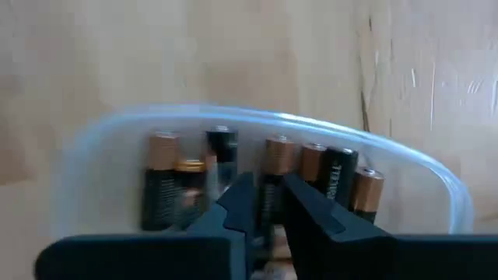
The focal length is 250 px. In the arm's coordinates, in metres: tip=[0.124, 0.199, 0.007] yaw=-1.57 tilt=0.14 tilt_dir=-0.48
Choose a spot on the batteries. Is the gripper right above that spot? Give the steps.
Batteries: at (164, 183)
Going straight down, the gripper lands at: (273, 183)
Gap right in the image ≈ -0.045 m
Gap up in the image ≈ 0.003 m
Image right, in the arm's axes = (cos(yaw), sin(yaw)) = (cos(-1.57), sin(-1.57)) = (0.001, -1.000)
Image up, in the arm's axes = (-sin(yaw), cos(yaw)) = (1.000, 0.001)
Move = gap right × image right + gap up × image up = -0.045 × (0.001, -1.000) + 0.003 × (1.000, 0.001) = (0.003, 0.045) m
Goal = tip + move = (0.124, 0.199) + (0.003, 0.045) = (0.127, 0.244) m
Distance to move = √(0.003² + 0.045²) = 0.045 m
Lined up (within 0.02 m)? 0.045 ≥ 0.02, so no
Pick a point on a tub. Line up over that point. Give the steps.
Tub: at (408, 159)
Going straight down, the gripper lands at: (273, 183)
Gap right in the image ≈ 0.068 m
Gap up in the image ≈ 0.005 m
Image right, in the arm's axes = (cos(yaw), sin(yaw)) = (cos(-1.57), sin(-1.57)) = (0.001, -1.000)
Image up, in the arm's axes = (-sin(yaw), cos(yaw)) = (1.000, 0.001)
Move = gap right × image right + gap up × image up = 0.068 × (0.001, -1.000) + 0.005 × (1.000, 0.001) = (0.005, -0.068) m
Goal = tip + move = (0.124, 0.199) + (0.005, -0.068) = (0.129, 0.131) m
Distance to move = √(0.005² + (-0.068)²) = 0.068 m
Lined up before the move (within 0.02 m)? 0.068 ≥ 0.02, so no
